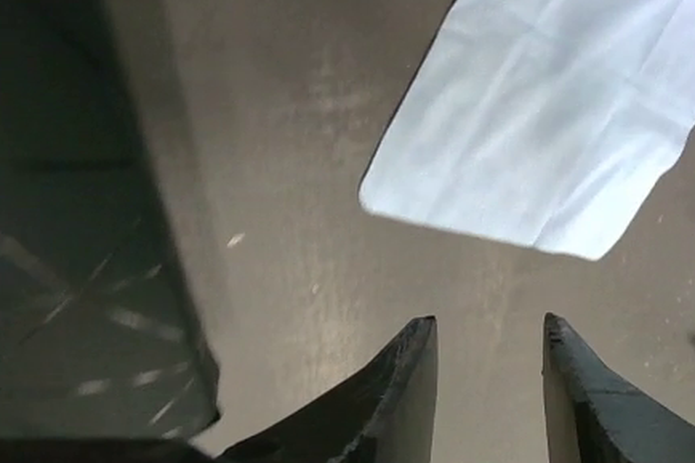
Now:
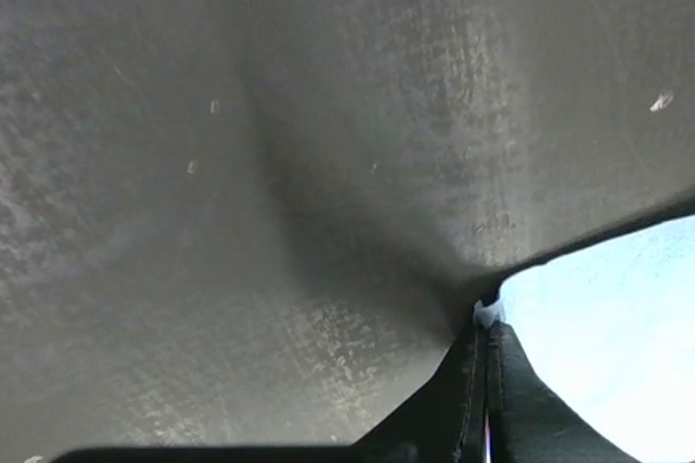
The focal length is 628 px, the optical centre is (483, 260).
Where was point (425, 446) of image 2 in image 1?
on the gripper
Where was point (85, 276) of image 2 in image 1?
[333, 112]
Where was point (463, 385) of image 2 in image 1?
on the gripper
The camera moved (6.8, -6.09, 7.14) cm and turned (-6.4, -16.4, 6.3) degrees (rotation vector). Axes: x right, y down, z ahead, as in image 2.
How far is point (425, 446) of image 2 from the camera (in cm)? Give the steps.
In image 1: it moves with the camera, so can't triangulate
Estimated depth ≈ 7.9 cm
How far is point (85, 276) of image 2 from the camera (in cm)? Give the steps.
In image 1: (333, 112)
Lens distortion: small
Corrected for the turn = (333, 112) rotated by (6.4, 16.4, -6.3) degrees = (494, 49)
Disparity in x = 494 - 85 = 409 px
Pixels from centre = 494 - 483 = 11 px
Depth = (focal length × move right - pixels from centre × move ahead) / disparity = (628 × 6.8 - 11 × 7.14) / 409 = (4270.4 - 78.54) / 409 = 4191.86 / 409 = 10.2 cm
